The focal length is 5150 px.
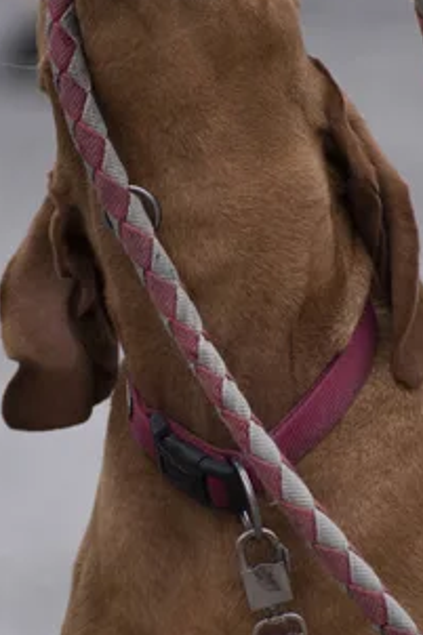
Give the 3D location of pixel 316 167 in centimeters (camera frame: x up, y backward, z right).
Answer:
(18, -631, 13)

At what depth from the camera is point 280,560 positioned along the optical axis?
20.4 ft

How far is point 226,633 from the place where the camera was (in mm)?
6260

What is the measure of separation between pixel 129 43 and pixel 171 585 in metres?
0.74

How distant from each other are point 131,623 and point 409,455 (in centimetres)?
41

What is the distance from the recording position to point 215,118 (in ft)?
20.1

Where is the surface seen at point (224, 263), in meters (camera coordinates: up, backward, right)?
(0.06, -6.20, 0.02)

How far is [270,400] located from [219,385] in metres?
0.57

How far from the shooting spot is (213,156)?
6142 millimetres

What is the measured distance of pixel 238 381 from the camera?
6.32 metres

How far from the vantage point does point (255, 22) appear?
20.1 ft

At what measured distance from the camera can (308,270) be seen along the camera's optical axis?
6.29 metres

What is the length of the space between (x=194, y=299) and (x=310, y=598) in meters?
0.39

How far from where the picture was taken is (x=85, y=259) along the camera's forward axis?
6526mm

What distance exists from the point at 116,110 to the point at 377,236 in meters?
0.50

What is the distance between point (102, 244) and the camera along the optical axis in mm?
6261

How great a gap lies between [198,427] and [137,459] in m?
0.14

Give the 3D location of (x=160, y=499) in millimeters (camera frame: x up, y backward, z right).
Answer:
(-227, -6405, -63)
